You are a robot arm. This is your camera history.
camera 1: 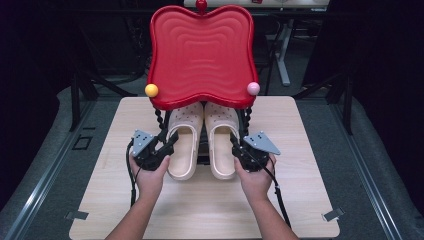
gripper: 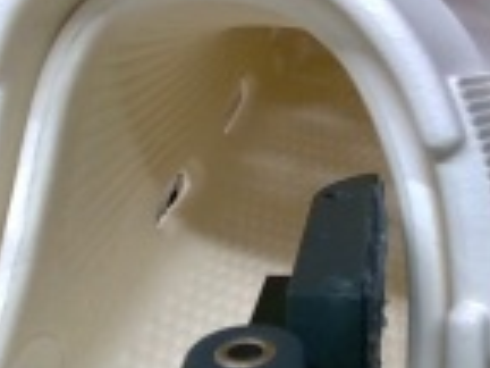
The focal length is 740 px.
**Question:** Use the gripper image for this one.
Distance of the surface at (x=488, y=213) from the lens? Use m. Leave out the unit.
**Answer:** 0.088

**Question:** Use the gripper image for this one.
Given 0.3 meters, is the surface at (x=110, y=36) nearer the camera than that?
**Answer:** Yes.

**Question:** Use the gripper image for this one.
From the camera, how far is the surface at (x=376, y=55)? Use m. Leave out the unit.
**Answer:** 0.100

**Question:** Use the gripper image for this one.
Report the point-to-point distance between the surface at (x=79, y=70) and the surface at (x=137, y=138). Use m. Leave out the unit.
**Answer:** 0.039

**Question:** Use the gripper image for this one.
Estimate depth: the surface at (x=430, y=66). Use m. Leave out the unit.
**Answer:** 0.092

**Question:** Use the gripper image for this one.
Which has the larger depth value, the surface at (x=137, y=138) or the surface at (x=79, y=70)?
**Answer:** surface at (x=137, y=138)

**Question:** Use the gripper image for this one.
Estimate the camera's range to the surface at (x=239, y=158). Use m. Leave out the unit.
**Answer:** 0.205

